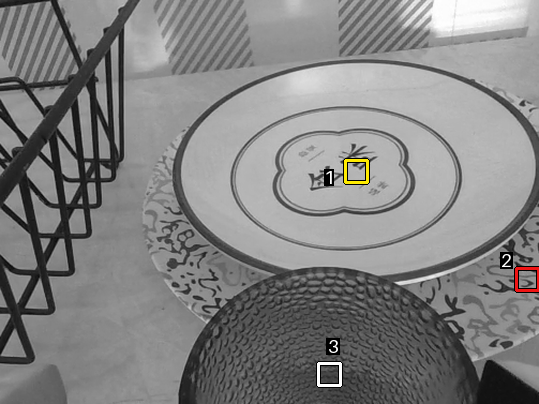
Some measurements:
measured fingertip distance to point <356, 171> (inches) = 7.0
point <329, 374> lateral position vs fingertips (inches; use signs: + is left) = -0.8
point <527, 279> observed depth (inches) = 7.2
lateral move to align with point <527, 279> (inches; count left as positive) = -4.5
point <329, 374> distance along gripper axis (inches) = 1.7
